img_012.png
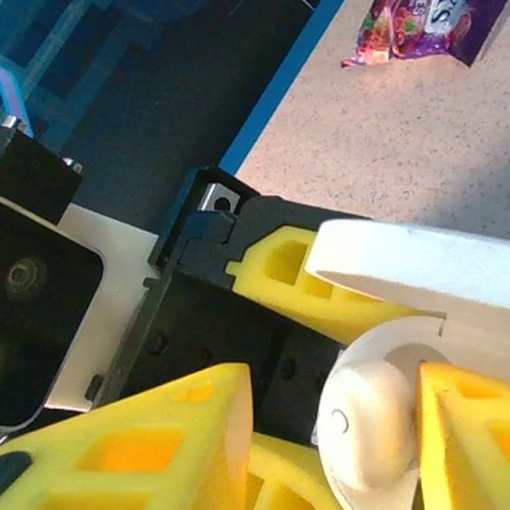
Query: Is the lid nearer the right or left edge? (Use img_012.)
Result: Right
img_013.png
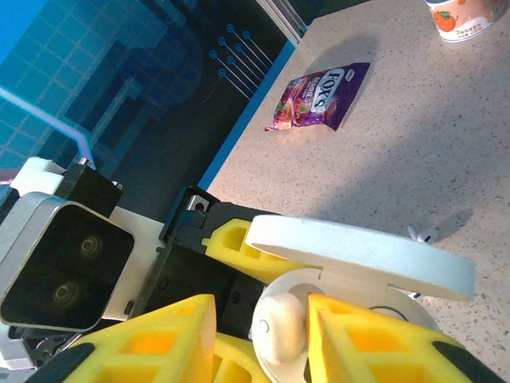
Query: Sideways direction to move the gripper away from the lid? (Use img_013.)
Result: Left
